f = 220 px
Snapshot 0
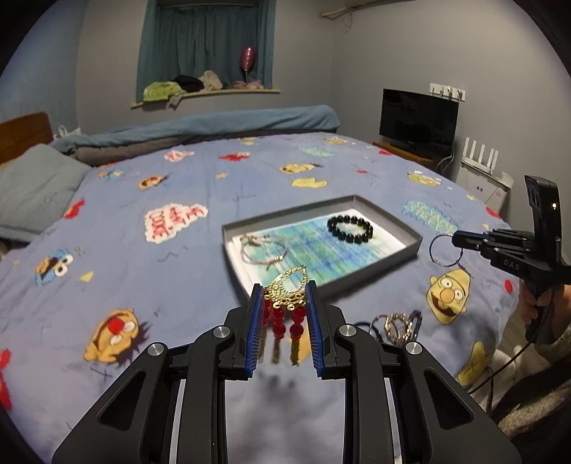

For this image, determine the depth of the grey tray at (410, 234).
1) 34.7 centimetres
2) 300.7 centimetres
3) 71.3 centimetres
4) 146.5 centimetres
1
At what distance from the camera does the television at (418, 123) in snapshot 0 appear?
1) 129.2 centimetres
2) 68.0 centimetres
1
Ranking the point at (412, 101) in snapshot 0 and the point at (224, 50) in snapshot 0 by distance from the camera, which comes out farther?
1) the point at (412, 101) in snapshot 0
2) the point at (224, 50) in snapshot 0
2
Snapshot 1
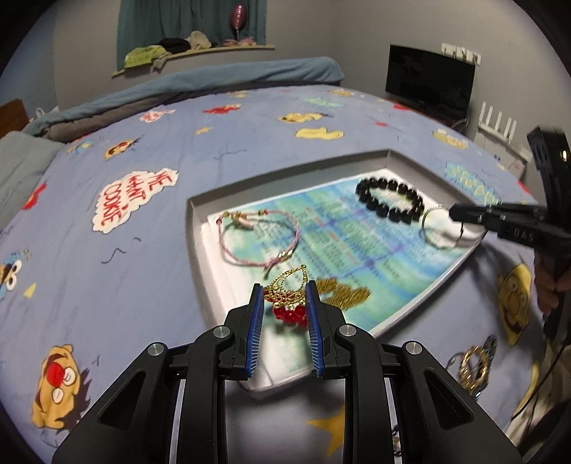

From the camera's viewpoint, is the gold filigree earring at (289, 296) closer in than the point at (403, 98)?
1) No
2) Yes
2
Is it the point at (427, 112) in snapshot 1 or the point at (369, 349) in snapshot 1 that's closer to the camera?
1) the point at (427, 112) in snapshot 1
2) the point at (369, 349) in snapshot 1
2
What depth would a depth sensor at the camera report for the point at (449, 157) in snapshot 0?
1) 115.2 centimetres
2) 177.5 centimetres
1
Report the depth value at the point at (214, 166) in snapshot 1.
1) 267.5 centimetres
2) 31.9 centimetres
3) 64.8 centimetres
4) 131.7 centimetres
2
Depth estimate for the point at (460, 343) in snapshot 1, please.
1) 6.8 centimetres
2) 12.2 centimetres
2
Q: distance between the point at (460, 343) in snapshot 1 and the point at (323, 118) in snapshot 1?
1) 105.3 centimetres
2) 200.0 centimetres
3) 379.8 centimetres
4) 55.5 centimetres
4
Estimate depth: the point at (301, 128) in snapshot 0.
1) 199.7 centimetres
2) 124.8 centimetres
2
